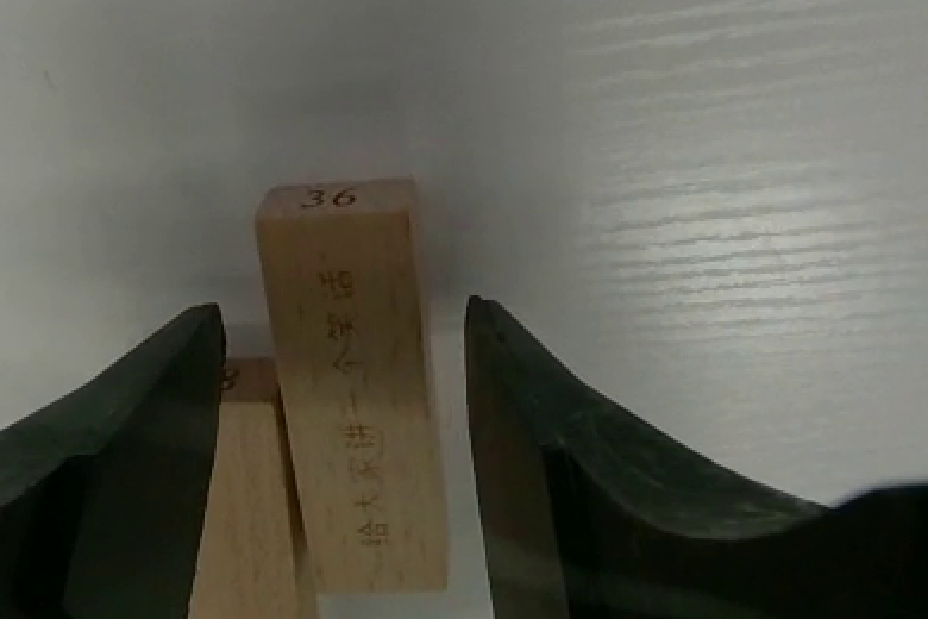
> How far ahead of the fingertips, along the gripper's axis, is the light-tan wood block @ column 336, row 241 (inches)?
0.3 inches
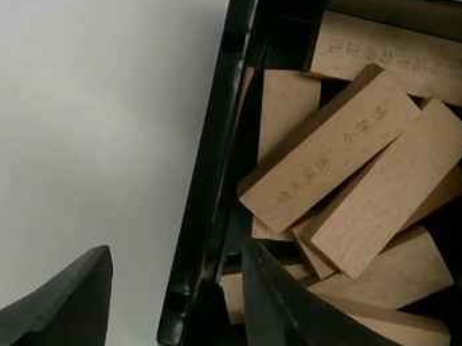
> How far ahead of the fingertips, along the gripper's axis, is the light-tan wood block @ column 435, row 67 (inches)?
3.5 inches
